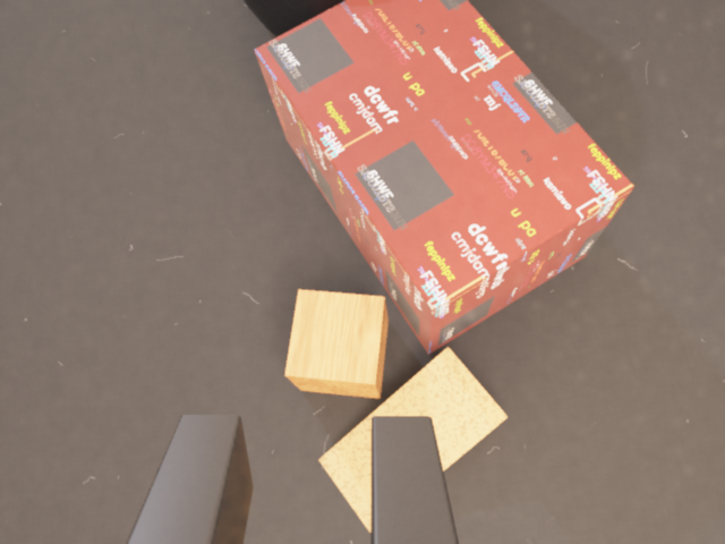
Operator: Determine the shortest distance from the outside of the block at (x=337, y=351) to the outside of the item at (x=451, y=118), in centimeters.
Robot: 0.9 centimeters
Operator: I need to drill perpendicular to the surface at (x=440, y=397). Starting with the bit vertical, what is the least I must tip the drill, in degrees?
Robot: 17 degrees
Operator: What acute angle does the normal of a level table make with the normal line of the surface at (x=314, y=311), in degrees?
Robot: 0 degrees
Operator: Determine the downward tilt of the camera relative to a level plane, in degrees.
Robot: 69 degrees
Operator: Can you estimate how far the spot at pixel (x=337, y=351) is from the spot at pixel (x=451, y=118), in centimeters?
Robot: 12.6 centimeters
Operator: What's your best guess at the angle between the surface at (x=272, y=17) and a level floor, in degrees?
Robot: 79 degrees
